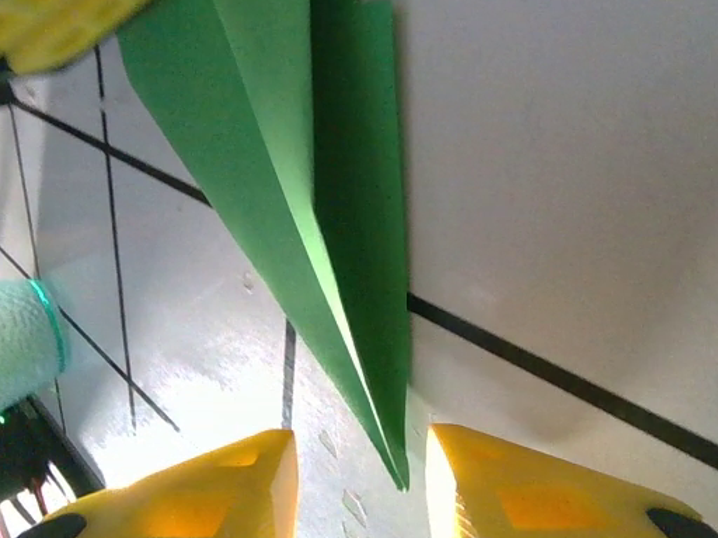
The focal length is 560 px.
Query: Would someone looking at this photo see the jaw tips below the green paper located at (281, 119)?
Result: yes
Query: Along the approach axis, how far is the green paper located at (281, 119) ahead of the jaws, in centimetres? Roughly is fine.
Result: approximately 5 cm
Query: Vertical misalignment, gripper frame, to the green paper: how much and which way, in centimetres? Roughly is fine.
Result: up: 5 cm
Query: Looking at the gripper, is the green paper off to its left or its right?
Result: left
